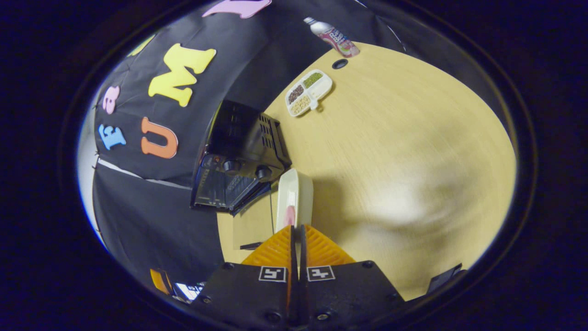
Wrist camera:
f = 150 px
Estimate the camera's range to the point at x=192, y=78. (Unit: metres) 0.409 metres
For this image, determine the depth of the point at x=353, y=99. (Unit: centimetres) 25.4 centimetres
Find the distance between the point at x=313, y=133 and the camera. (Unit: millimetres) 323 millimetres
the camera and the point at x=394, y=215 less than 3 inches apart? nope
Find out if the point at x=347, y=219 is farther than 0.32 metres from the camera nope
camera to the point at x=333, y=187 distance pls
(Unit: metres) 0.249 metres
